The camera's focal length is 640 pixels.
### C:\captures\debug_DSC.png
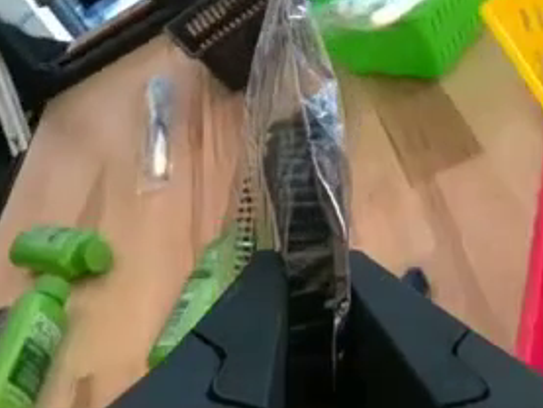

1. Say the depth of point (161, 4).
29.4 inches.
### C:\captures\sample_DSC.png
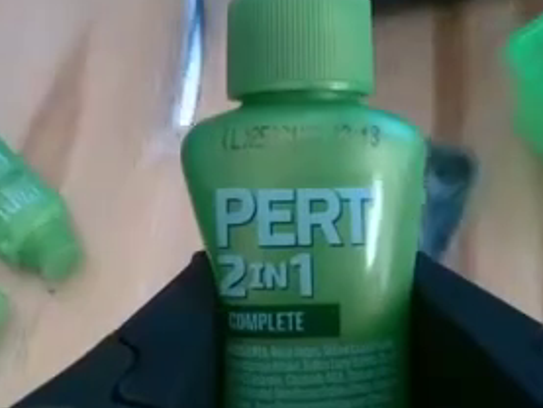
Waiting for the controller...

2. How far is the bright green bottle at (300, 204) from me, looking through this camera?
3.4 inches.
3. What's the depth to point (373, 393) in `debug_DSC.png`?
3.2 inches.
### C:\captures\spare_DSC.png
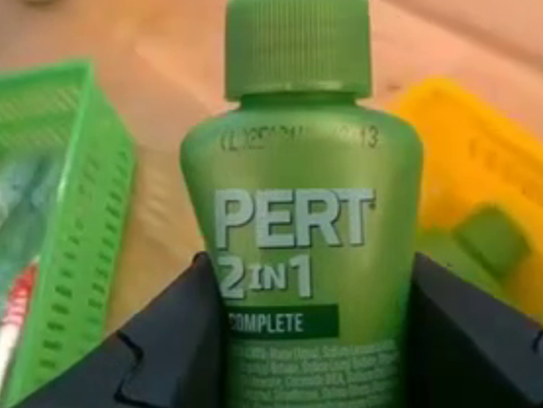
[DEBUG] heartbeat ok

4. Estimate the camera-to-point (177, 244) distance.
11.3 inches.
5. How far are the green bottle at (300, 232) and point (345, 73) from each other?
0.9 inches.
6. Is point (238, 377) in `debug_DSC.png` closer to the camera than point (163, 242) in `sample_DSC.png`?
Yes.
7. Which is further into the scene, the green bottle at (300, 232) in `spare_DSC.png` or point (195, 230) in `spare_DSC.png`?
Point (195, 230) in `spare_DSC.png`.
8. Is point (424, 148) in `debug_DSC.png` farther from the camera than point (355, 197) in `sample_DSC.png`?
Yes.
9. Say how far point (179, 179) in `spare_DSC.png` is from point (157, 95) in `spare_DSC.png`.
2.1 inches.
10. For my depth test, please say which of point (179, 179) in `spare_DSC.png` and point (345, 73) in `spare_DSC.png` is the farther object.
Point (179, 179) in `spare_DSC.png`.
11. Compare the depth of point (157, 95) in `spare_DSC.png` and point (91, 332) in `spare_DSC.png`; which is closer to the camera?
Point (91, 332) in `spare_DSC.png`.
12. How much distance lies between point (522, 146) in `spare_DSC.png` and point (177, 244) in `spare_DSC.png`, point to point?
6.2 inches.
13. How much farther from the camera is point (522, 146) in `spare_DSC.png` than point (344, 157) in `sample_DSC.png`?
3.6 inches.
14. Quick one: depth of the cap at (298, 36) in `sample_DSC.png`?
3.5 inches.
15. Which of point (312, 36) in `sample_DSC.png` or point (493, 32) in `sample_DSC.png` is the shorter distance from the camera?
Point (312, 36) in `sample_DSC.png`.
